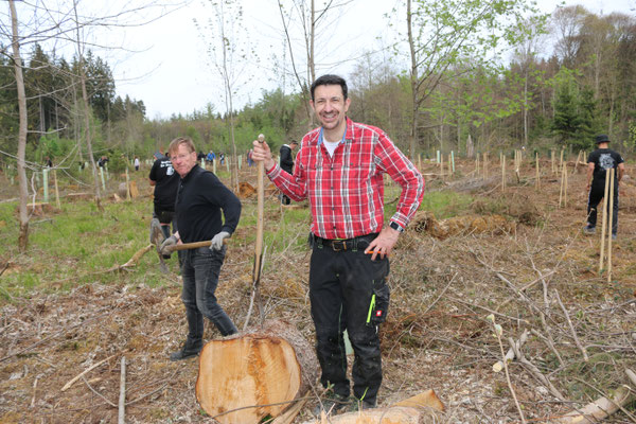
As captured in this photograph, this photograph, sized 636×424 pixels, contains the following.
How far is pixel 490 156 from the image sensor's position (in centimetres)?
2584

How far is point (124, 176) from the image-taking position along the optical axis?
21688 millimetres

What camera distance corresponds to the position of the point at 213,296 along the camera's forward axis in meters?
3.17

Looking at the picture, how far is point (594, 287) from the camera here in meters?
4.56

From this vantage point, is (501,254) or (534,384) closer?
(534,384)

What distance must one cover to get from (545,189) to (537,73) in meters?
5.51

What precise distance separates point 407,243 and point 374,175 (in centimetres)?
323

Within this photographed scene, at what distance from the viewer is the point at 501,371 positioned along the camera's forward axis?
298cm

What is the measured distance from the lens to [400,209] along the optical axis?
2352mm

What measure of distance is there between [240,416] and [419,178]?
1.82 metres

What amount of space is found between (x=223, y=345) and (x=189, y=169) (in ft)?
4.65

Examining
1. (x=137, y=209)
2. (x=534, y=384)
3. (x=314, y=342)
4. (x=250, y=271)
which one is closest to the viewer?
(x=534, y=384)

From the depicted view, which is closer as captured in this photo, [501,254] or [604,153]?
[501,254]

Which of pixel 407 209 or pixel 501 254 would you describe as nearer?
pixel 407 209

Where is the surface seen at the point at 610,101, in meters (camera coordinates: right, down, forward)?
(20.98, -7.96, 28.91)

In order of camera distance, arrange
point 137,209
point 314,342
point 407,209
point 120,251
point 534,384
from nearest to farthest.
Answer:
1. point 407,209
2. point 534,384
3. point 314,342
4. point 120,251
5. point 137,209

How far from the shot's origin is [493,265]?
16.9 ft

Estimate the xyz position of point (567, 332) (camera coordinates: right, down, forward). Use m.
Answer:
(2.01, 0.97, 3.24)

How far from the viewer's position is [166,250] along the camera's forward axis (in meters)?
3.12

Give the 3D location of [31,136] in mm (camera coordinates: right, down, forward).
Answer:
(-21782, -5757, 30562)

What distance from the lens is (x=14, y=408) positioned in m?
2.92

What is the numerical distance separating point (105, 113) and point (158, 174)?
4441 centimetres

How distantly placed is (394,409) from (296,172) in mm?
1499
